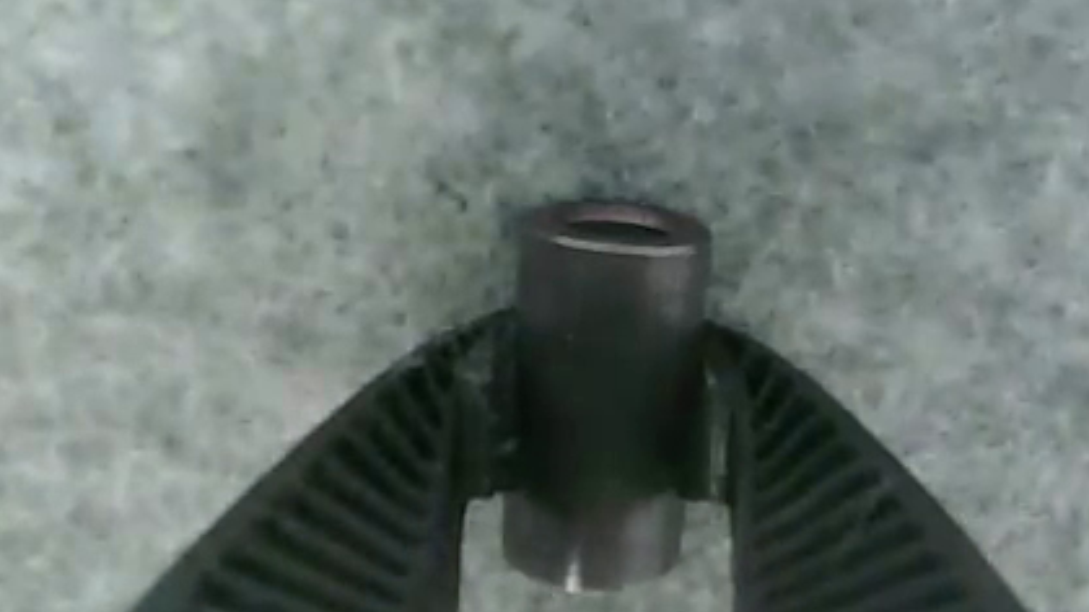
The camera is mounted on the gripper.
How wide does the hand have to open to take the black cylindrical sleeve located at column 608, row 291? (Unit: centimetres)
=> 1.8 cm
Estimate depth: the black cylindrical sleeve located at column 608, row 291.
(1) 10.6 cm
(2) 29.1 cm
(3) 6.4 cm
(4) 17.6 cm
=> 1
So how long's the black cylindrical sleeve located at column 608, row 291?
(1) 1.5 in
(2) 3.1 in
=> 1
